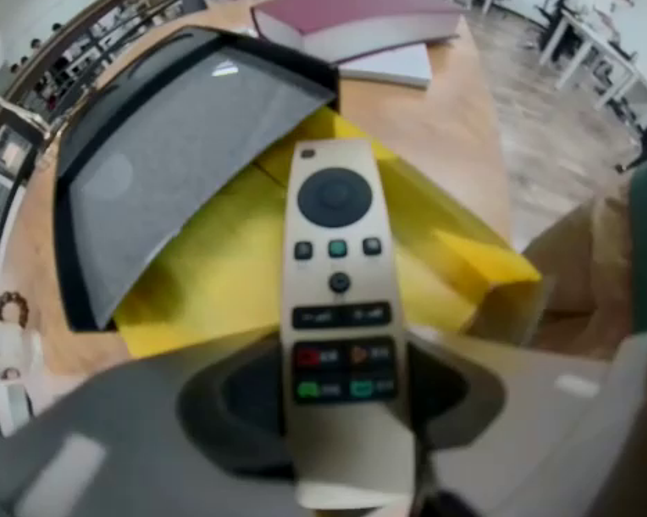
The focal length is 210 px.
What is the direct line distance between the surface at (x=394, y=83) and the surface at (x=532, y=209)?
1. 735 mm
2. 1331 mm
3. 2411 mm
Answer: 2
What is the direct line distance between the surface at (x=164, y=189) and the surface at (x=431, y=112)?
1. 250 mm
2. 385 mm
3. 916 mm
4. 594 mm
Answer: 1
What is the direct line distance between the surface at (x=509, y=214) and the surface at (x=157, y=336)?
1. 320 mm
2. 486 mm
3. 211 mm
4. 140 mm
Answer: 1
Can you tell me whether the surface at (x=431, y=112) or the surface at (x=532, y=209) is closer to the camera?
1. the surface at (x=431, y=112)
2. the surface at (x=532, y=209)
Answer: 1
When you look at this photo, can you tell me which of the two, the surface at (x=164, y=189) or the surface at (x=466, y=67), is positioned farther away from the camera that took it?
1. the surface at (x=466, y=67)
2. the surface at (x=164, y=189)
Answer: 1
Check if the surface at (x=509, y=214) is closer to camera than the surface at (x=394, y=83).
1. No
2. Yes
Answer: 2
